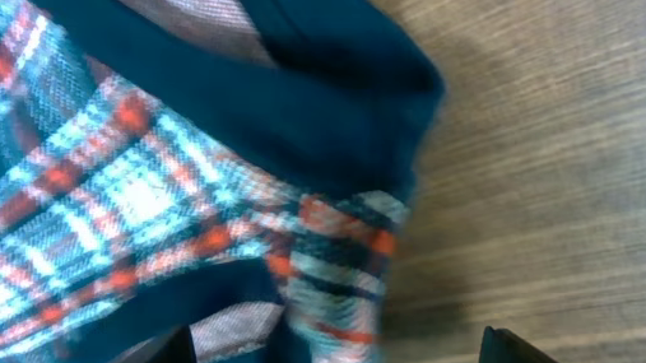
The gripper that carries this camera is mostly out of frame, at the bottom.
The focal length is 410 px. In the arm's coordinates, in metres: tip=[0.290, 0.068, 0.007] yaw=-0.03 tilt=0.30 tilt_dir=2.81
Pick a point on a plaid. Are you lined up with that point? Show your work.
Plaid: at (101, 200)
Spot straight below the gripper: (346, 346)
Offset right in the image ≈ -0.083 m
Offset up in the image ≈ 0.021 m
Image right, in the arm's axes = (cos(yaw), sin(yaw)) = (cos(-0.03), sin(-0.03)) = (1.000, -0.030)
Image up, in the arm's axes = (-sin(yaw), cos(yaw)) = (0.030, 1.000)
Move = offset right · image right + offset up · image up = -0.083 · (1.000, -0.030) + 0.021 · (0.030, 1.000) = (-0.082, 0.023) m
Target = tip + move = (0.290, 0.068) + (-0.082, 0.023) = (0.208, 0.091) m
Distance to move = √((-0.082)² + 0.023²) = 0.085 m
Lined up (within 0.02 m)? 0.085 ≥ 0.02, so no
